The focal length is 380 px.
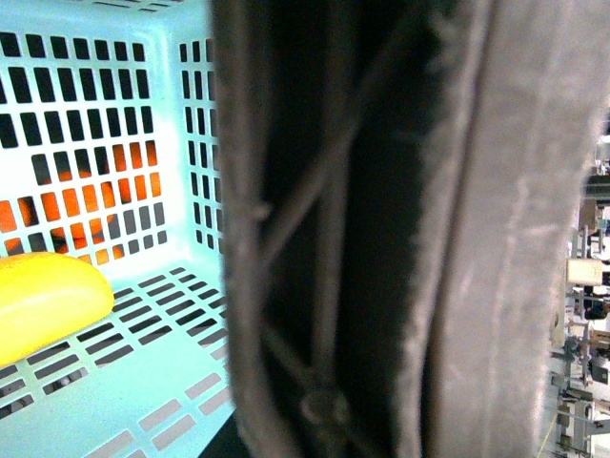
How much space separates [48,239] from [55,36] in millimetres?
142

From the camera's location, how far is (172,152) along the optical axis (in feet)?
1.06

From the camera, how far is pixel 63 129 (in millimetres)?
269

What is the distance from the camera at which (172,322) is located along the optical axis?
29.7 centimetres

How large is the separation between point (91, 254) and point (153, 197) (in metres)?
0.07

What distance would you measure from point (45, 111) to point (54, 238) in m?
0.09

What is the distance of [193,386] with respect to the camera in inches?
9.62

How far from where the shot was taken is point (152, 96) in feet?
1.01

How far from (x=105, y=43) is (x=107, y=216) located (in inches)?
5.23

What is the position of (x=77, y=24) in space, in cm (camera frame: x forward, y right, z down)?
(25.7, -15.5, -14.3)

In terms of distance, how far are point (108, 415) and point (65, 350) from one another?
7.1 cm

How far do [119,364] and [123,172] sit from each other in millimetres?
149

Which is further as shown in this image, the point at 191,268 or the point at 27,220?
the point at 191,268

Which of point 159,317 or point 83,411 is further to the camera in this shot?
point 159,317

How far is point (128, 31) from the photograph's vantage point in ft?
0.93

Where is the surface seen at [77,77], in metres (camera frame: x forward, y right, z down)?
(0.265, -0.160, -0.110)

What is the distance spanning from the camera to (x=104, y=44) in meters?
0.28

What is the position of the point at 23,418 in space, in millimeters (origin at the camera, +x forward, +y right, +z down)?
(221, -165, 108)

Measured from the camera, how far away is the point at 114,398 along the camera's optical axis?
0.23 meters

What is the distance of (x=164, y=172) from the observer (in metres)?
0.34
